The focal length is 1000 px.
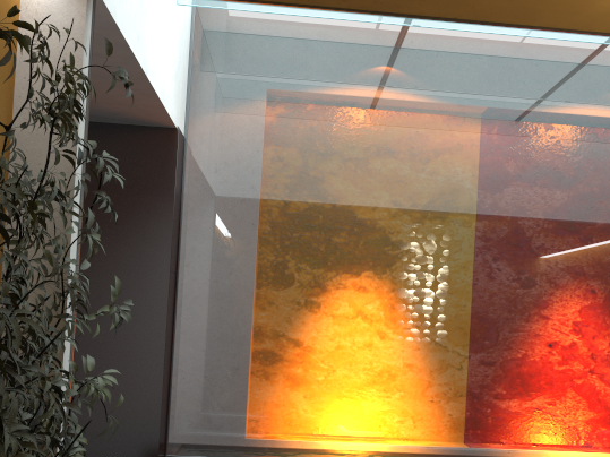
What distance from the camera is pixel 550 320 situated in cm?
770

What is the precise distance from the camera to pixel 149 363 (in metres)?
7.14

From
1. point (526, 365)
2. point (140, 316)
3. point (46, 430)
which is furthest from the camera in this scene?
point (526, 365)

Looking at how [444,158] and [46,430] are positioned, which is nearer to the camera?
[46,430]

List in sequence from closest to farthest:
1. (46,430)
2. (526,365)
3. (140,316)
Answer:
(46,430), (140,316), (526,365)

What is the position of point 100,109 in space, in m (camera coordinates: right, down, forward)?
(-1.33, -0.77, 6.82)

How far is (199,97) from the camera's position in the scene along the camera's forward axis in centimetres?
781

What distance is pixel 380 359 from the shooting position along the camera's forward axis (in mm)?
7655

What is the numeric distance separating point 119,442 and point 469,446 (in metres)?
2.61

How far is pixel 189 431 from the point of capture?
7.58m

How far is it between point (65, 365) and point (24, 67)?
1.17 meters

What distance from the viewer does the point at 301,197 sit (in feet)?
25.4

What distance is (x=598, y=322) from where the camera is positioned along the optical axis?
7707mm

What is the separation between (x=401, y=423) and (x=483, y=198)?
6.12ft

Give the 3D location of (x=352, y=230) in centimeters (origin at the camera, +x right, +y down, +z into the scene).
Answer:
(37, 1, 774)

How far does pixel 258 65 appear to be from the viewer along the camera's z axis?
784 cm

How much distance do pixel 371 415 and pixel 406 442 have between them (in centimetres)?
34

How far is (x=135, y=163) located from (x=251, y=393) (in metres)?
1.90

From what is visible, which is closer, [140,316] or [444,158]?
[140,316]

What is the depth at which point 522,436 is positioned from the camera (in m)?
7.62

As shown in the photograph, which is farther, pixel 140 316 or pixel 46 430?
pixel 140 316

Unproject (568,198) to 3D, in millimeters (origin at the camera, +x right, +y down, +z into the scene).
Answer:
(2077, -242, 7794)

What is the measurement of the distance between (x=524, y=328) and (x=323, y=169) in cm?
200
